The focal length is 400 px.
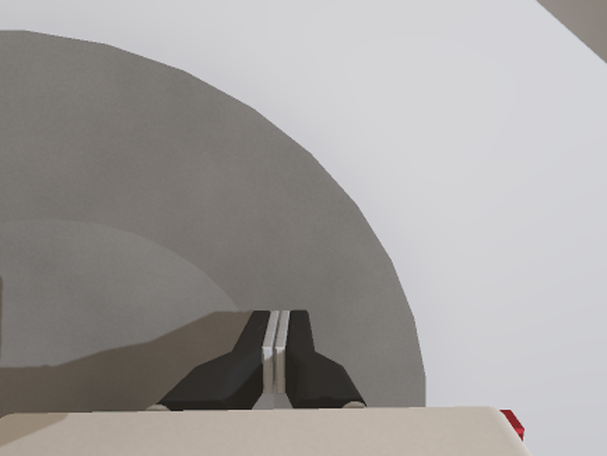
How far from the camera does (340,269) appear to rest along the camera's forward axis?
128 mm

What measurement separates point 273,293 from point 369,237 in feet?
0.121

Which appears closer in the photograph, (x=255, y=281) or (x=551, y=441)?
(x=255, y=281)

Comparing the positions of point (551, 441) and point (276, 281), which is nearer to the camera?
point (276, 281)

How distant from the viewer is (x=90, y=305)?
133mm

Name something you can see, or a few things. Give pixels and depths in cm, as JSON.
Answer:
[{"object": "plate", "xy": [148, 237], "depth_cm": 13.1}]

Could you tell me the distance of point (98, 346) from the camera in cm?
13.5

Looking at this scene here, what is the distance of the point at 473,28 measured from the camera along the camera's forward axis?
0.444ft

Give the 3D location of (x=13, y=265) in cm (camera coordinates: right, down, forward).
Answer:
(-9.0, 1.2, 12.9)

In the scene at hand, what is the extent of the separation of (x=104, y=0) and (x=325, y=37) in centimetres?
6.9

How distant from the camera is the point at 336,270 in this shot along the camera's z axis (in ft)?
0.421

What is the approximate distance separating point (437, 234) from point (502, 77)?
0.198 ft

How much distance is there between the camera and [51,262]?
0.426 feet

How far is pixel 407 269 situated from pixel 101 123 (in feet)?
0.360

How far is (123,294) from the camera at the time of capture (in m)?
0.133

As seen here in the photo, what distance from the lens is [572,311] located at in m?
0.152

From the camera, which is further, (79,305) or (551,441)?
(551,441)

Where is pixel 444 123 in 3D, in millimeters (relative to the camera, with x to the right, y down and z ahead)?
(50, -37, 139)
